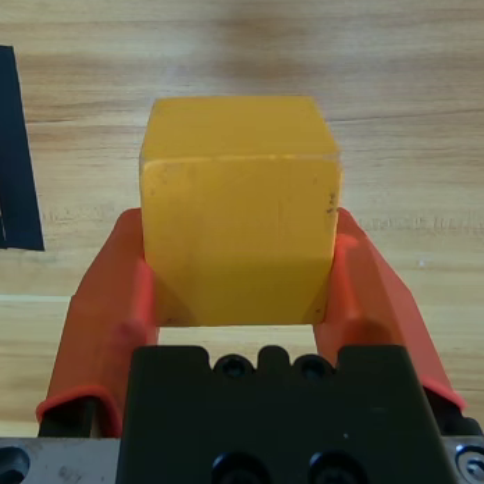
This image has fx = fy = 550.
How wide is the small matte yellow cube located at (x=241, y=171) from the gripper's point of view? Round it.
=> 0.04m
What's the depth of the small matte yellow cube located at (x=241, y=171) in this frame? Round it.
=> 0.11m
